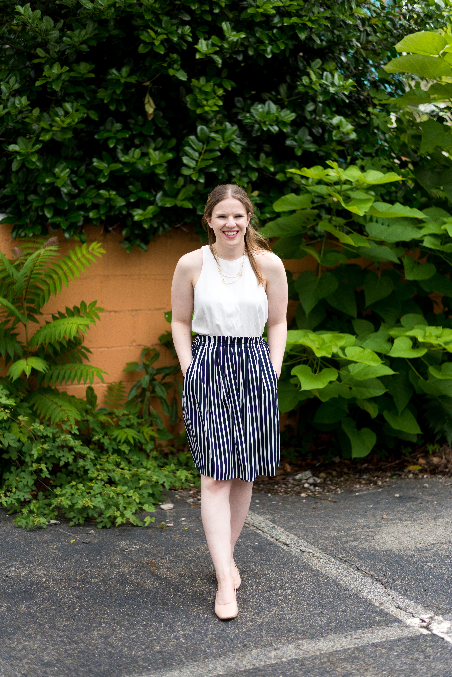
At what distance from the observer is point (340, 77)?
443 centimetres

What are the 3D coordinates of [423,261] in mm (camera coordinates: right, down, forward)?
(1547, -602, 4910)

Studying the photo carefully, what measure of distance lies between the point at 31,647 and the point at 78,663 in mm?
226

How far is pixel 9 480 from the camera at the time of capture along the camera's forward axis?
3705mm

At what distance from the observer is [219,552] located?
8.89 feet

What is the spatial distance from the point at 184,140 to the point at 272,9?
102cm

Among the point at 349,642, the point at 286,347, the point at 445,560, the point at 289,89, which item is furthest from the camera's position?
the point at 289,89

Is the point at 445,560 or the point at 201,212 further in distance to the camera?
the point at 201,212

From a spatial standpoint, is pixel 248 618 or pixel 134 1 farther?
pixel 134 1

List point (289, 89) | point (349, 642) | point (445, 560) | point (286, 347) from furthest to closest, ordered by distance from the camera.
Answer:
point (289, 89), point (286, 347), point (445, 560), point (349, 642)

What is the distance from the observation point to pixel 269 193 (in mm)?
4672

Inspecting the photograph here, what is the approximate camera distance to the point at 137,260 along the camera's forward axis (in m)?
4.47

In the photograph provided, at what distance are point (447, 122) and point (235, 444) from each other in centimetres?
357

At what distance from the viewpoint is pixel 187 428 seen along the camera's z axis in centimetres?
285

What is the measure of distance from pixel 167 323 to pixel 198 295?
182 cm

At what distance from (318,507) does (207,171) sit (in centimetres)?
236

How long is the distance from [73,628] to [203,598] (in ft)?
1.92

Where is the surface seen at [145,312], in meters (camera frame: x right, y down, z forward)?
(-0.58, -0.19, 4.52)

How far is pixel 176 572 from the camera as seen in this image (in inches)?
121

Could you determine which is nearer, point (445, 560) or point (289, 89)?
point (445, 560)

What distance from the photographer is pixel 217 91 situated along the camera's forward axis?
420 centimetres

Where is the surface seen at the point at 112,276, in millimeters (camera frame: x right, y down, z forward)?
(-795, -435, 4406)

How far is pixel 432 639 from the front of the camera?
98.4 inches
